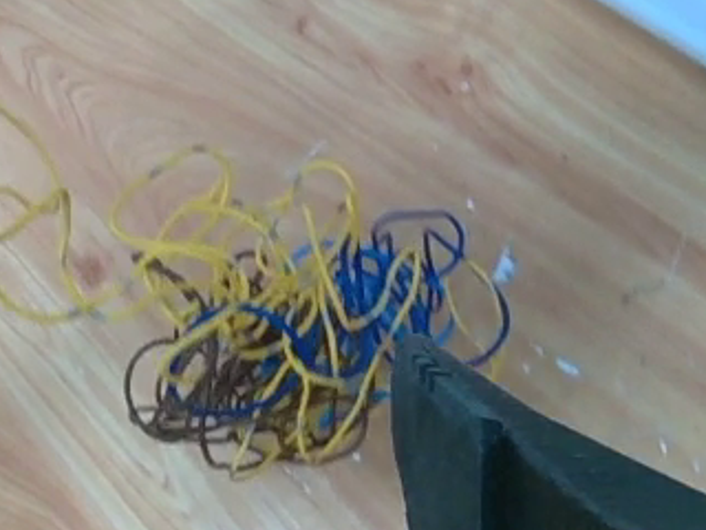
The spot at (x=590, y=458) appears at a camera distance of 101 mm.
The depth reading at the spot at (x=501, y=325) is 349 mm.
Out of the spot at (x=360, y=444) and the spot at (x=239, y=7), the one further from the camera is the spot at (x=239, y=7).
